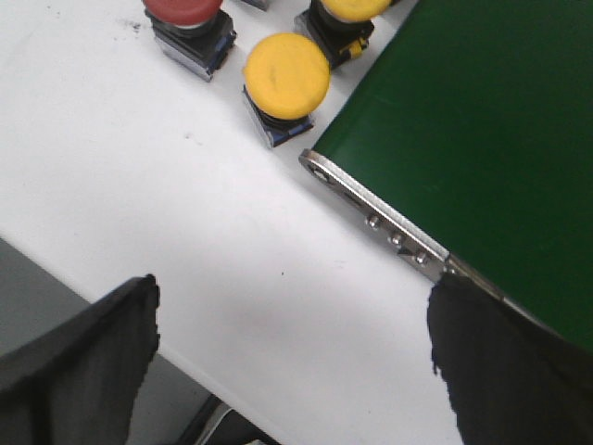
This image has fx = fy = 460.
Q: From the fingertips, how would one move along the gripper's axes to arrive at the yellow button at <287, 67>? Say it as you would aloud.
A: Left by zero inches, up by two inches, forward by four inches.
